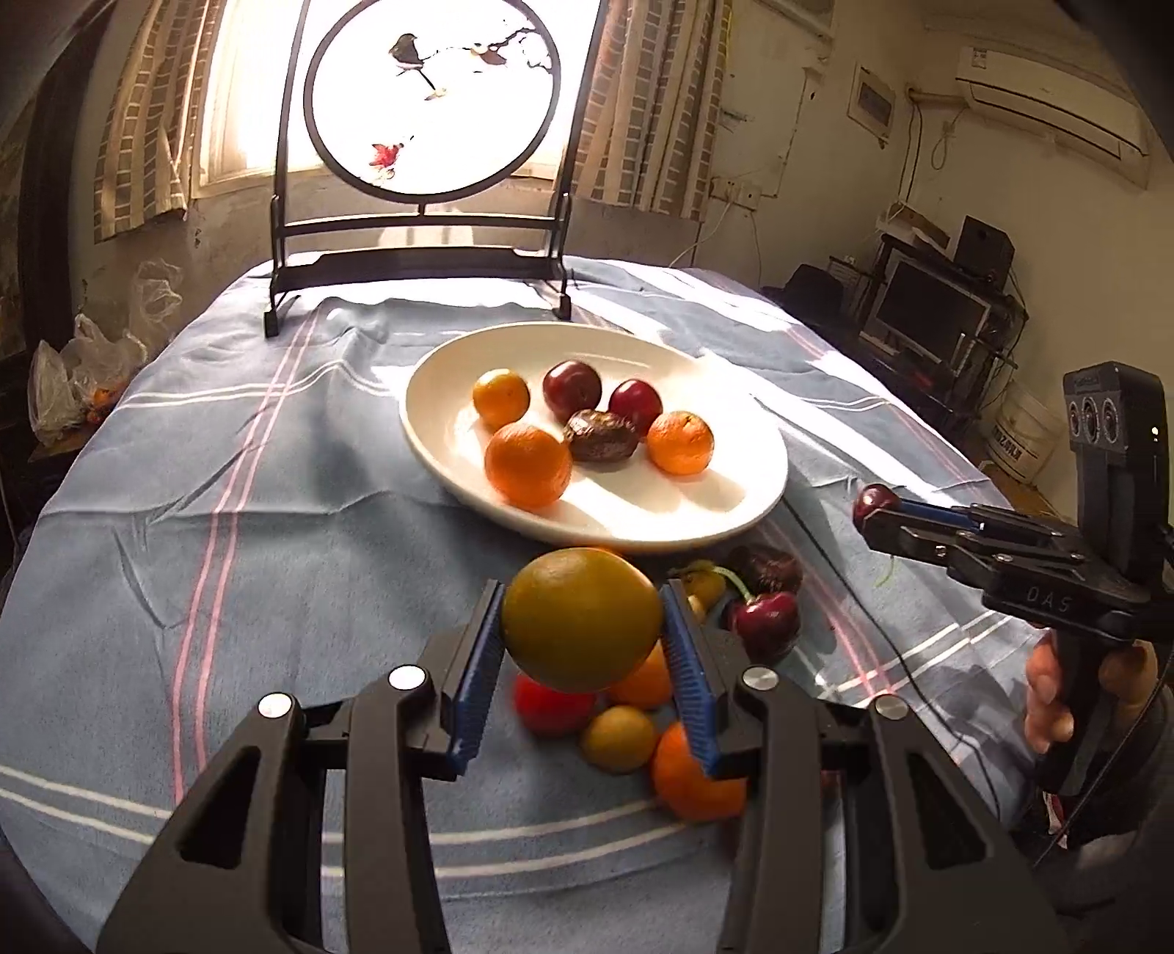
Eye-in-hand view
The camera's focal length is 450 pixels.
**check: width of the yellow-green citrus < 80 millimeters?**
yes

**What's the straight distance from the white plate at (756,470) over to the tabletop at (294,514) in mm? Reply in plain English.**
I'd say 283 millimeters.

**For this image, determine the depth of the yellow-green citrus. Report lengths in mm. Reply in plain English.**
Maybe 100 millimeters.

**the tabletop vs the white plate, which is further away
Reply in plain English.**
That would be the white plate.

